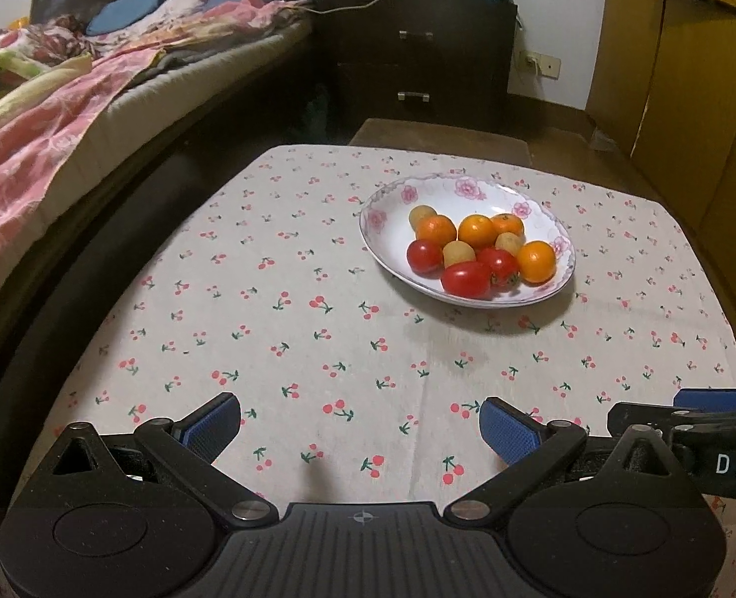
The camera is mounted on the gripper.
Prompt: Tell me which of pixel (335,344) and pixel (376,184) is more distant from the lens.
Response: Pixel (376,184).

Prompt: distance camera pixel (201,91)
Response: 41.2 centimetres.

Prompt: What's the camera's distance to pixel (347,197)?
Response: 39.4 centimetres.

